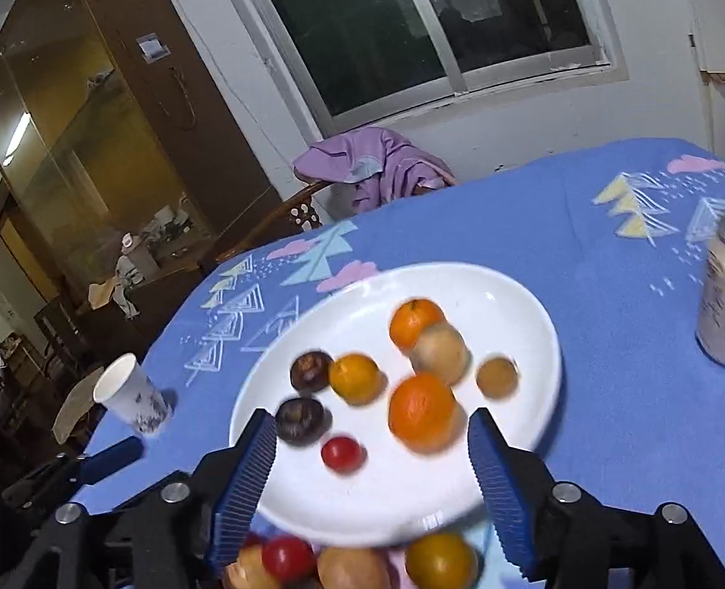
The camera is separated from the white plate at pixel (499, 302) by 0.298 metres.
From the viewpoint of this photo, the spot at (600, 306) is 0.271 metres away.
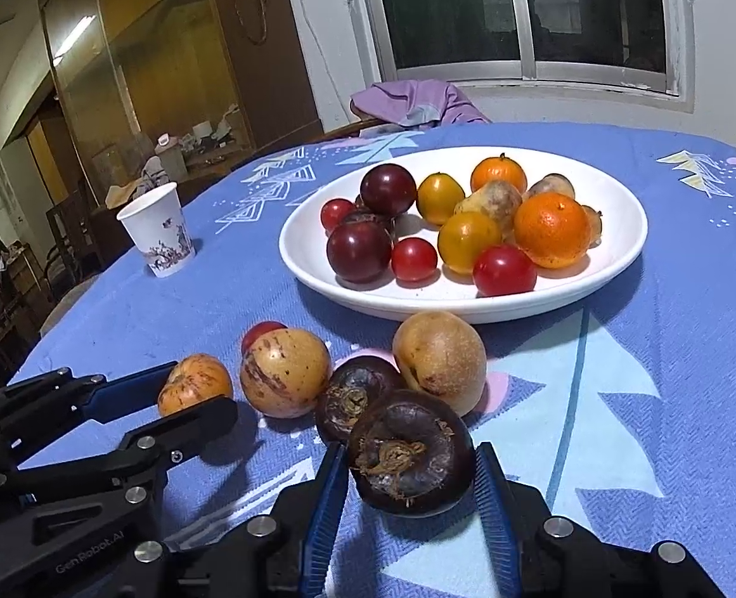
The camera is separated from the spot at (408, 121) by 1.069 metres.
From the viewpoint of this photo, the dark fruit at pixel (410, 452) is 0.108 metres away.
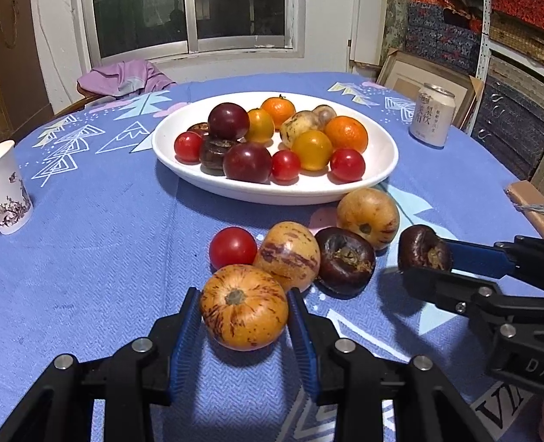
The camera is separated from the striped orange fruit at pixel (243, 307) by 0.102 metres.
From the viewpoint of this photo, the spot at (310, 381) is 0.072 metres away.
